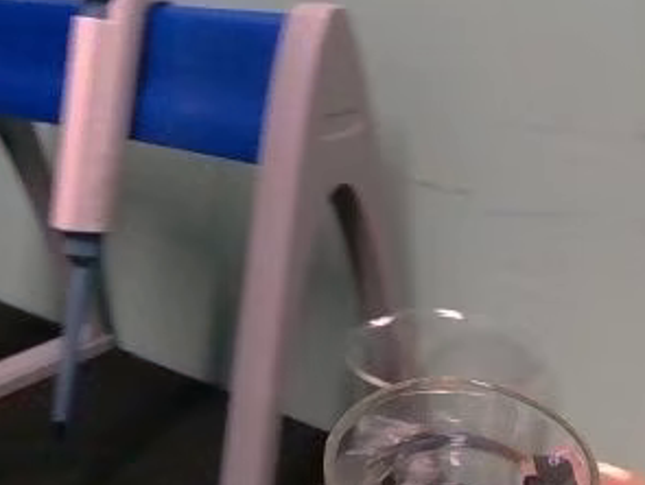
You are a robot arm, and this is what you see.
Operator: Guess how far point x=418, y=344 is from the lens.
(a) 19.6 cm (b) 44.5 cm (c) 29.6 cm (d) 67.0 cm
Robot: (b) 44.5 cm
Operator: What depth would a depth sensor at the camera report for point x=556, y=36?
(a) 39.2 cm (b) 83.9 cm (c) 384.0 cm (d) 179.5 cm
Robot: (a) 39.2 cm
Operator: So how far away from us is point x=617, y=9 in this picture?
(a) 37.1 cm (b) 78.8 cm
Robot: (a) 37.1 cm
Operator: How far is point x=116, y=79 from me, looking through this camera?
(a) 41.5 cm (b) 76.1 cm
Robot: (a) 41.5 cm
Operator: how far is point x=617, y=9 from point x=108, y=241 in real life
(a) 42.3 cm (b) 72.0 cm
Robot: (a) 42.3 cm
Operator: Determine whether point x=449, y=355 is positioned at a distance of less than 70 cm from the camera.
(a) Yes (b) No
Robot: (a) Yes
